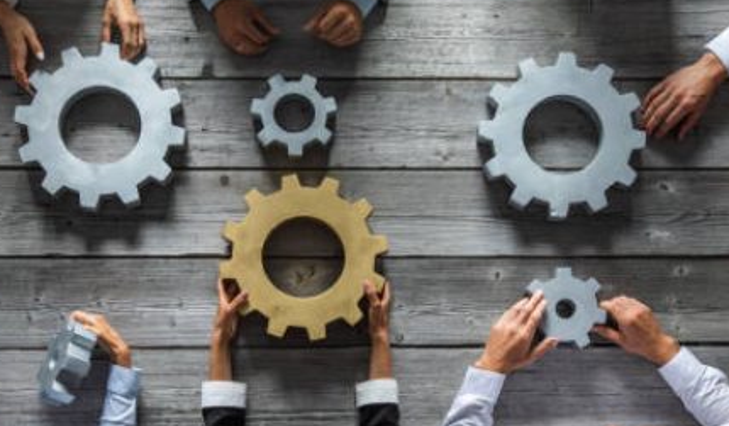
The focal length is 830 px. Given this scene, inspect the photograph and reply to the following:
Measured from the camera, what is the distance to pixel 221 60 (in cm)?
179

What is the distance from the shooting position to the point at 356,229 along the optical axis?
172 centimetres

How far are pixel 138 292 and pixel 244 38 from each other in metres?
0.59

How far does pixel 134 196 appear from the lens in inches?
67.1

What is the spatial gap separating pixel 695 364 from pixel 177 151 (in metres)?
1.17

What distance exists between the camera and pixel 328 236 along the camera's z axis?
5.83ft

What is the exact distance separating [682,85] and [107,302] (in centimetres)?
131

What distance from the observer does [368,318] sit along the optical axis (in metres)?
1.76

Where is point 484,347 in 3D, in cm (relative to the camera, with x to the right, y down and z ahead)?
(25, 29, 179)

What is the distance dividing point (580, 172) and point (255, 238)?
2.29 ft

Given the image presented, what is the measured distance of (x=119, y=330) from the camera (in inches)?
69.0

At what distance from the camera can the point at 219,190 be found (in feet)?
5.82

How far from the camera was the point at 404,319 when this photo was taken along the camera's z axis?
1790 millimetres

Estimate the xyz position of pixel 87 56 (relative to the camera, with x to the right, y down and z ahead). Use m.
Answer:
(-0.60, -0.34, 1.76)

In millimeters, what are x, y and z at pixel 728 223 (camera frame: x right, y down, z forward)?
(786, 22, 1844)

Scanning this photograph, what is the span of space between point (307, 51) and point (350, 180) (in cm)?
30

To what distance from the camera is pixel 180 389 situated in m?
1.75

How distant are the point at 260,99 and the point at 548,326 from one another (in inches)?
30.3
